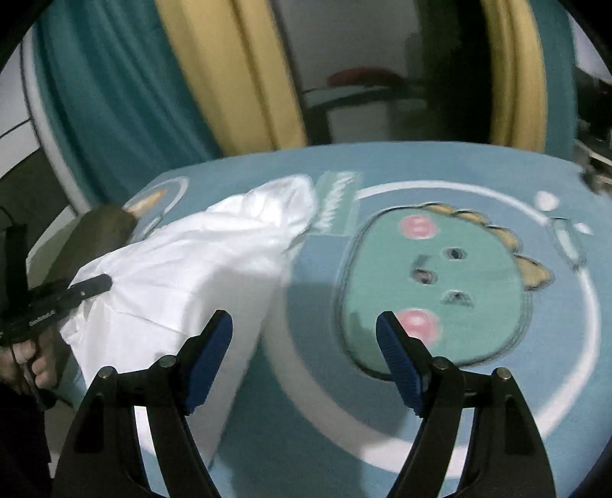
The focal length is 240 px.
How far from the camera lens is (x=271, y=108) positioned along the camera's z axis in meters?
0.428

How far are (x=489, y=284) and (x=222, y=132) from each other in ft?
2.084

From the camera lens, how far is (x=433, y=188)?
0.256 metres

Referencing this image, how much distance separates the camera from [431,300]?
6.10 inches

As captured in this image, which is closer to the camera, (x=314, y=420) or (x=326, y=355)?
(x=314, y=420)

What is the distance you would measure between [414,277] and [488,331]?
7.5cm

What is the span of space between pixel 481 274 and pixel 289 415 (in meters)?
0.181

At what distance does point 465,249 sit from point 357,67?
809 millimetres

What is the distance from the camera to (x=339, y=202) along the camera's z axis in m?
0.279

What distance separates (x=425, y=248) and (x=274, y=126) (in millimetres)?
419

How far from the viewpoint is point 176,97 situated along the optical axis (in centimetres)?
43.4

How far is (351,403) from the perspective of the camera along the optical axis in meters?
0.121

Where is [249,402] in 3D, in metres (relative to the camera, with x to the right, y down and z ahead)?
(-0.037, 0.102, 0.134)

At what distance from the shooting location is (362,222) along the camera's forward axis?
9.49 inches

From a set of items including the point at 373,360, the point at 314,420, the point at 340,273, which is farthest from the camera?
the point at 340,273

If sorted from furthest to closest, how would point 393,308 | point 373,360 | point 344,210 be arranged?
point 344,210
point 393,308
point 373,360

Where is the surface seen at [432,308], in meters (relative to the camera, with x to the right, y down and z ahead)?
(0.093, 0.040, 0.150)

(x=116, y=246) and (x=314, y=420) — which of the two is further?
(x=116, y=246)

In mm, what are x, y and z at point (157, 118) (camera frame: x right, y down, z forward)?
(-388, -353, 450)

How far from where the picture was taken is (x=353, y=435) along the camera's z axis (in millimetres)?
105

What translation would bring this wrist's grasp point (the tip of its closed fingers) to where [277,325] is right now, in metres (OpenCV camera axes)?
(-0.023, 0.019, 0.046)

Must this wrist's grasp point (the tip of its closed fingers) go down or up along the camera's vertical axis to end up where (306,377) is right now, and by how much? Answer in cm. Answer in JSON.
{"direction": "down", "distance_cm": 4.6}

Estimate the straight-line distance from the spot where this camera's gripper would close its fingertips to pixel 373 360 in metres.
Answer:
0.056

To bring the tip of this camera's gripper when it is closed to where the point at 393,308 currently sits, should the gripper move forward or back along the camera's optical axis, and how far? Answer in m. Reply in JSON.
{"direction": "forward", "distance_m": 0.031}

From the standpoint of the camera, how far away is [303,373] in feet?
0.468

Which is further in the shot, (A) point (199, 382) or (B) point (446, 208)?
(B) point (446, 208)

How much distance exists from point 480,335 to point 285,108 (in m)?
0.512
